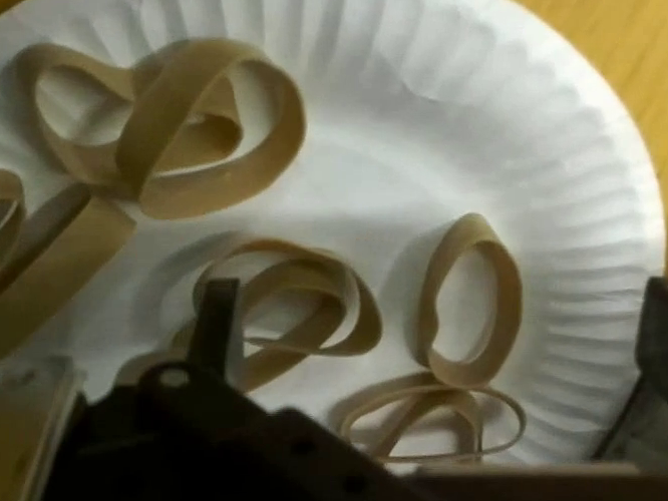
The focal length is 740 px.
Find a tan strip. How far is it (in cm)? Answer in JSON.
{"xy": [462, 374], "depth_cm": 22.5}
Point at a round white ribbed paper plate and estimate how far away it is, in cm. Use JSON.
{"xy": [471, 123], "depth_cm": 18.6}
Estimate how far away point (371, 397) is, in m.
0.23
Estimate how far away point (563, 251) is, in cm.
20.7
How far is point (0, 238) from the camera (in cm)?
18.4
